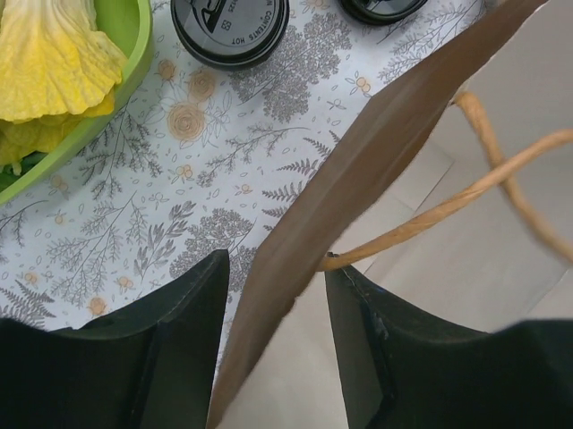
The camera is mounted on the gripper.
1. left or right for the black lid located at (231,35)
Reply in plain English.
That's left.
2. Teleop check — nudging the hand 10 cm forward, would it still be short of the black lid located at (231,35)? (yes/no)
Yes.
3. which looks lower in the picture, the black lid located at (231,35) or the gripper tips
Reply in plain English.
In the picture, the gripper tips appear lower than the black lid located at (231,35).
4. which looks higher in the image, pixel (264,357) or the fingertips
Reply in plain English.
The fingertips are higher in the image.
